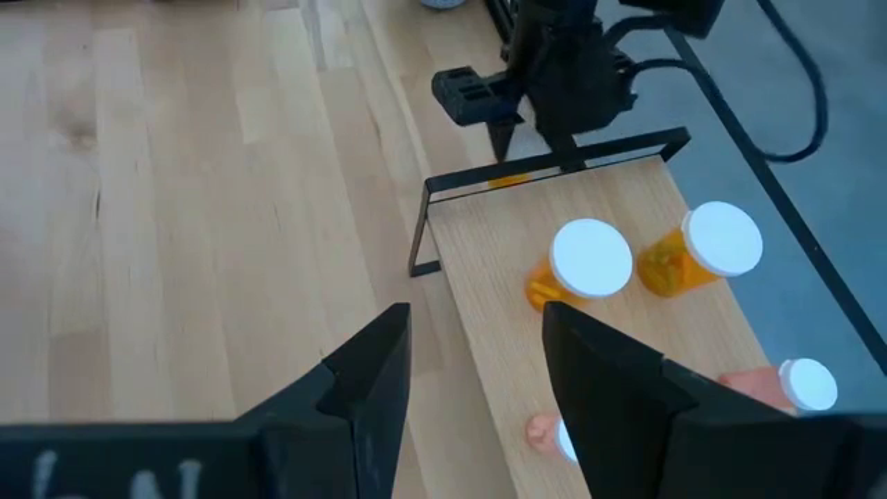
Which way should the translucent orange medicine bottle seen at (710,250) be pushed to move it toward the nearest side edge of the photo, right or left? right
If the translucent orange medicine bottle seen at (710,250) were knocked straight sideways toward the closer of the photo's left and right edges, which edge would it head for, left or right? right
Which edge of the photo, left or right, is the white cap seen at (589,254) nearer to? right
